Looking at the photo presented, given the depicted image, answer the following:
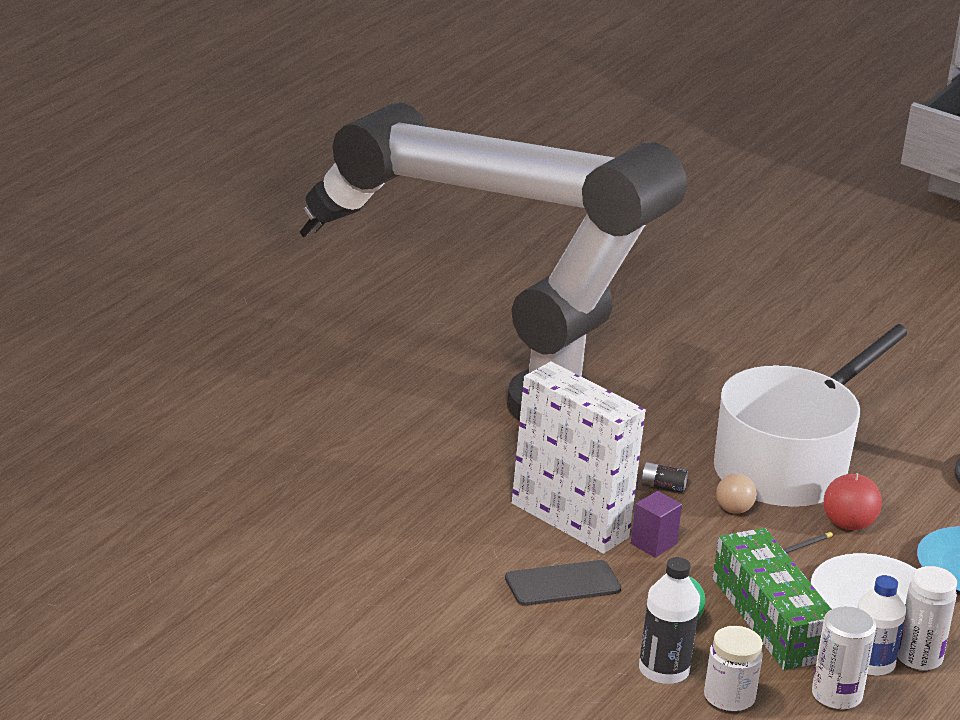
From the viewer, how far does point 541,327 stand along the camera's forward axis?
3.920 meters

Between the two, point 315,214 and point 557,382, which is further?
point 315,214

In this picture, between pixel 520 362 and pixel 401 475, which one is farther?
pixel 520 362

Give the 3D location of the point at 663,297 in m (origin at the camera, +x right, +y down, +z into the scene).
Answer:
(0.295, -0.100, 4.359)

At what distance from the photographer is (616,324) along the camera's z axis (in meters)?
4.274

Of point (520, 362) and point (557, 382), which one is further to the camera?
point (520, 362)

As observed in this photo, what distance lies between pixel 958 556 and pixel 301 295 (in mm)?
1133

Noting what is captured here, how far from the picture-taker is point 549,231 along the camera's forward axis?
4.520 m

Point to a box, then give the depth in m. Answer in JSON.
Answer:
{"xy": [577, 456], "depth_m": 3.699}

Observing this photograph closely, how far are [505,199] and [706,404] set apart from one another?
0.687 meters

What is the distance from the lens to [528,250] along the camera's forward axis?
4.459 meters

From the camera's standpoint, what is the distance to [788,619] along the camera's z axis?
3.515 metres

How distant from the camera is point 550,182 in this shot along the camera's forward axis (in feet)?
12.563

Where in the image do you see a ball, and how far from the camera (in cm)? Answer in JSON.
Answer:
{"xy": [736, 493], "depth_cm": 380.8}

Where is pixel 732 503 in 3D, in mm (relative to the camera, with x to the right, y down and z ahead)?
(355, 202, 3813)

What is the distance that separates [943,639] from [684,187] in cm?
73.1

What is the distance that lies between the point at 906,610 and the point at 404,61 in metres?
1.883

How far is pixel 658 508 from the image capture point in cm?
371.6

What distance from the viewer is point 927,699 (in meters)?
3.510
